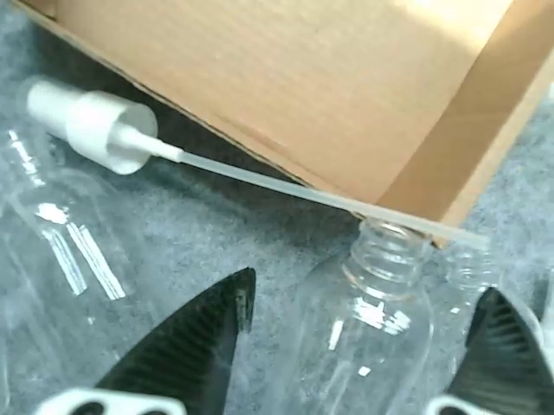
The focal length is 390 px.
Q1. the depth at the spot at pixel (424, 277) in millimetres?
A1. 160 millimeters.

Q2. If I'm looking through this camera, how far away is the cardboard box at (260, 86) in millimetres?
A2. 144 millimeters.

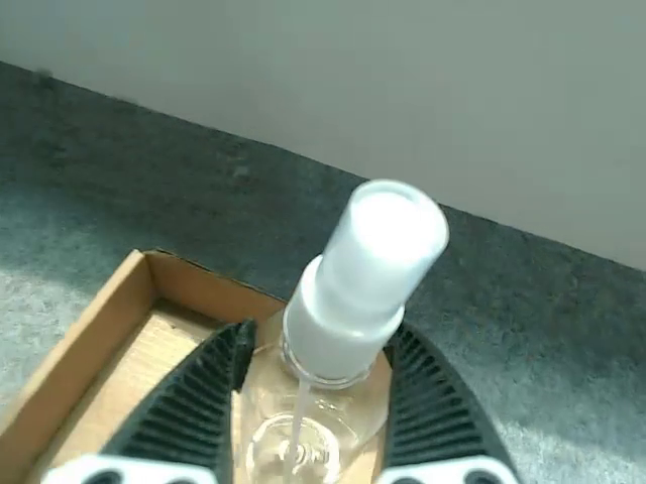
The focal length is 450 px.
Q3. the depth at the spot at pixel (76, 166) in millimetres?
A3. 286 millimeters.

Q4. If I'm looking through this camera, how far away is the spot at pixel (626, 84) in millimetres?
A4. 239 millimeters.

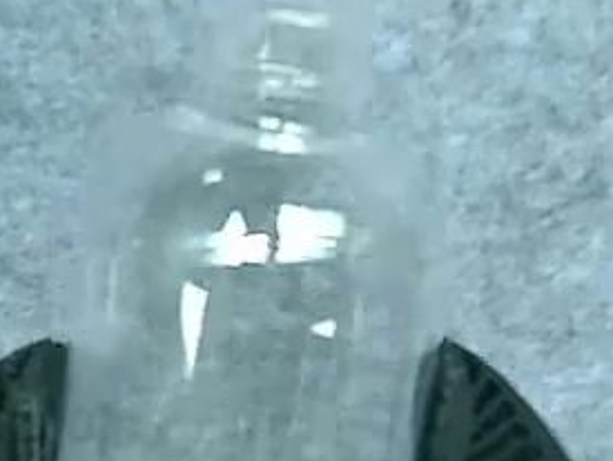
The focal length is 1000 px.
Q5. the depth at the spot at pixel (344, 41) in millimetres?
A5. 138 millimeters.

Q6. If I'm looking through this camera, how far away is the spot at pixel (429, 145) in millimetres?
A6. 145 millimeters.

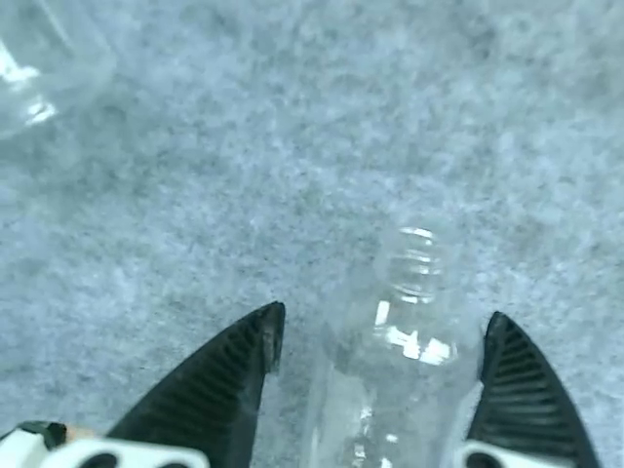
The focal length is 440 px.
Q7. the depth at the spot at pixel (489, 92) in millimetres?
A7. 106 millimeters.

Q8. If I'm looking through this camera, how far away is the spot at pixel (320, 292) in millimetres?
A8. 132 millimeters.

